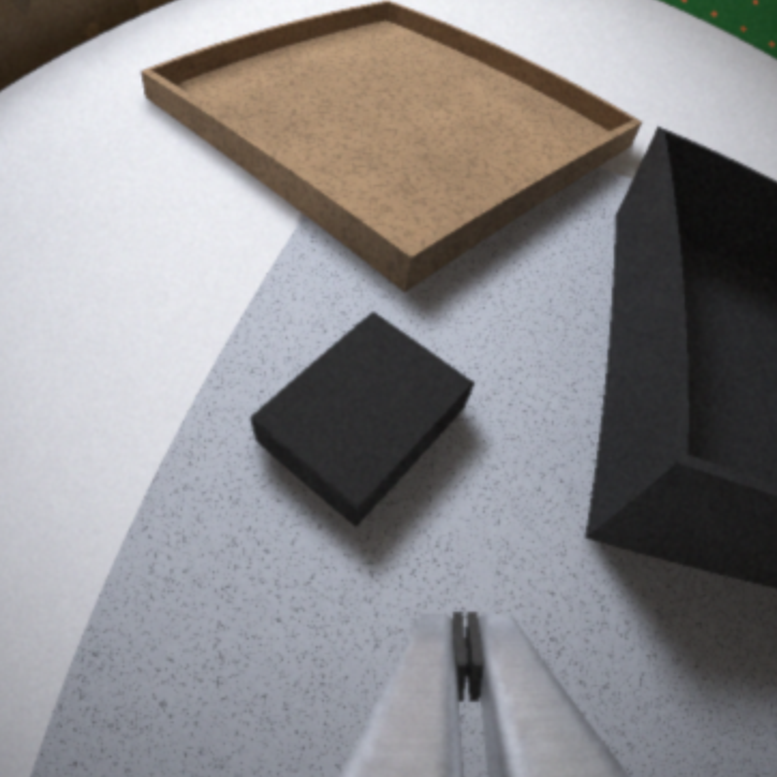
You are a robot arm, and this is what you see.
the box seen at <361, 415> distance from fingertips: 11.1 centimetres.
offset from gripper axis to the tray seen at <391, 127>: Left 3.0 centimetres, up 16.5 centimetres.
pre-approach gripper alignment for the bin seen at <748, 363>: Right 17.1 centimetres, up 2.5 centimetres.
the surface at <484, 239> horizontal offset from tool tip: Right 2.4 centimetres.
